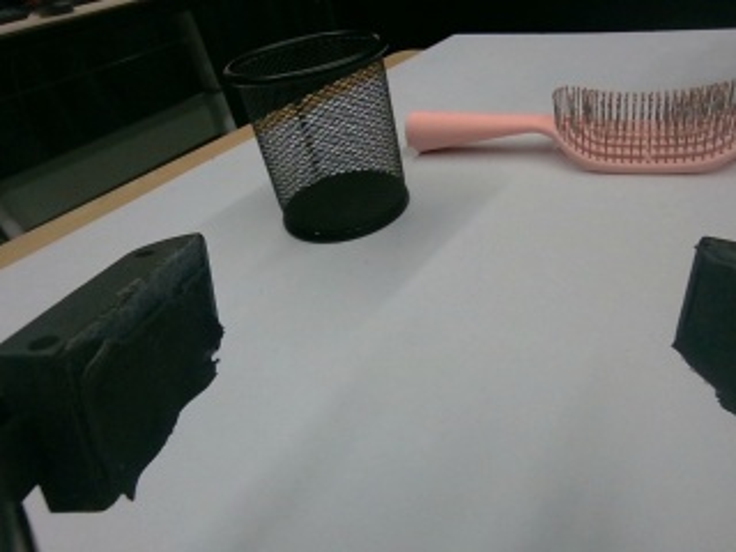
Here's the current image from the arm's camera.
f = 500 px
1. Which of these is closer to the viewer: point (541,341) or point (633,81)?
Point (541,341)
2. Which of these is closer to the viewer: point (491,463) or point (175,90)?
Point (491,463)
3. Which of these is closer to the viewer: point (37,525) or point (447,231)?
Point (37,525)
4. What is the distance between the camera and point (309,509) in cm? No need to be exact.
17 cm
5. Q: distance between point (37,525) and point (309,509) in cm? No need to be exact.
10 cm
